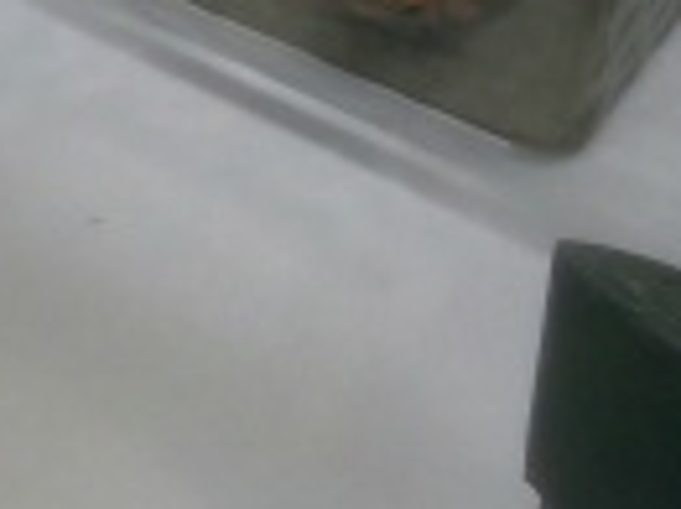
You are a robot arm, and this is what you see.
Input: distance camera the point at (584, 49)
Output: ~24.8cm.
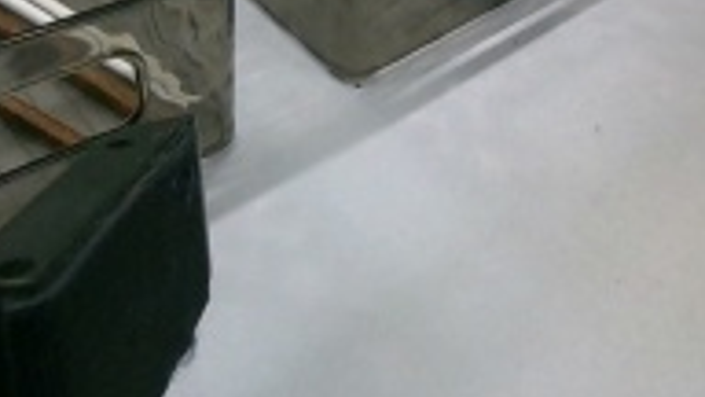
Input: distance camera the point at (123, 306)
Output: ~8.0cm.
